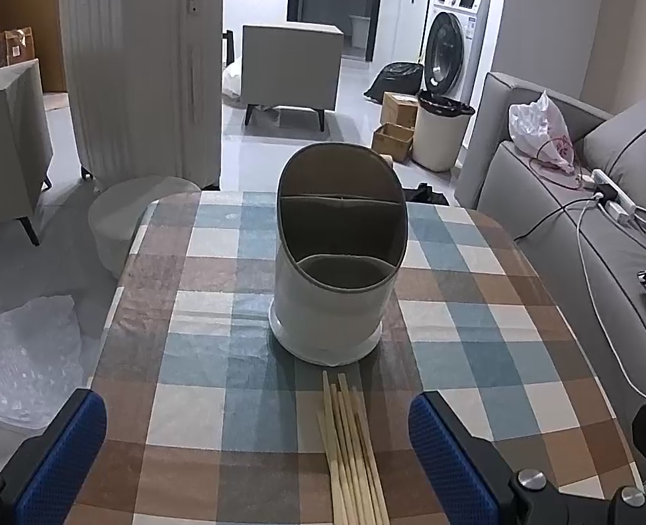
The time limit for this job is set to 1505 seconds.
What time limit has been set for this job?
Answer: The time limit for this job is 1505 seconds.
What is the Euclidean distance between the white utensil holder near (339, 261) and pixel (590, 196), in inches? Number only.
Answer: 34.9
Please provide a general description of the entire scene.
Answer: The photo shows an indoor living space with a table covered by a checkered cloth in brown, blue and white. A white container with a dark, divided interior and a bundle of light-coloured sticks rest on the table. A grey sofa with cables and a plastic bag on it is on the right, while cabinets, a bin, cardboard boxes and a front-loading washing machine are visible in the background.
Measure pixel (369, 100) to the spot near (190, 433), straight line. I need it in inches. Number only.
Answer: 94.4
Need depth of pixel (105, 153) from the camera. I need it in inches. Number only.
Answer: 39.8
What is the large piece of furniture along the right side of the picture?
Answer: It is a grey sofa.
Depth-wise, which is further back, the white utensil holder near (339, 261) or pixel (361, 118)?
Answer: pixel (361, 118)
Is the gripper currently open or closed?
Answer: The gripper is open.
